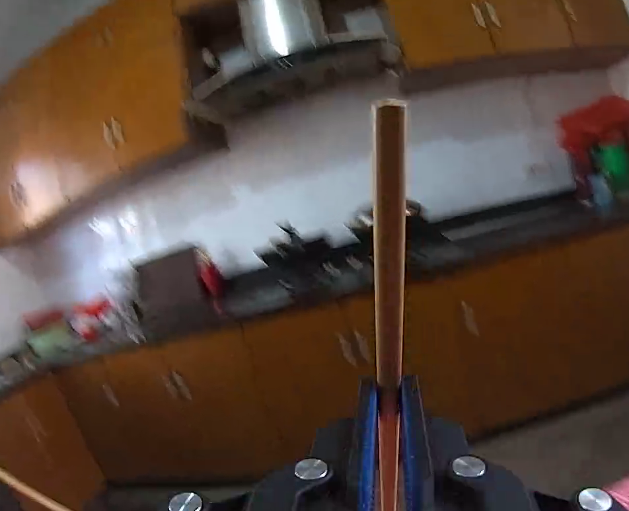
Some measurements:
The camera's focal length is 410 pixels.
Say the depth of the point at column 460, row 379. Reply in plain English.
1.34m or so.

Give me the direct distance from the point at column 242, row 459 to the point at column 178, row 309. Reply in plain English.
Roughly 0.78m.

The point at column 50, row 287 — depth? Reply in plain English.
Close to 2.34m.

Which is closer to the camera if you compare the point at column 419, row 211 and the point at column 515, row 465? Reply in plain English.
The point at column 515, row 465.

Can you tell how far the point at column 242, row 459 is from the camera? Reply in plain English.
1.55m, roughly.

